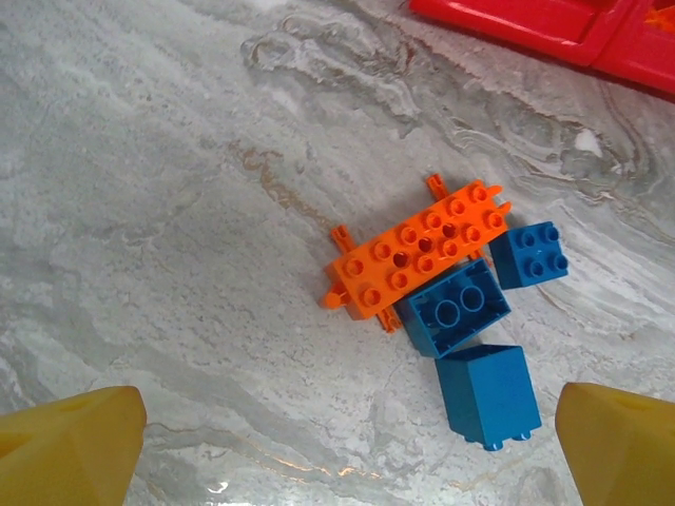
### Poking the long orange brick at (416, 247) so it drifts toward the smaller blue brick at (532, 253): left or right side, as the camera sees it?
left

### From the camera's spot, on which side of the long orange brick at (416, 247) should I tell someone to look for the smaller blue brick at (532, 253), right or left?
right

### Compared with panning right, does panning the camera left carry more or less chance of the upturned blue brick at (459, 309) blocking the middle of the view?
less

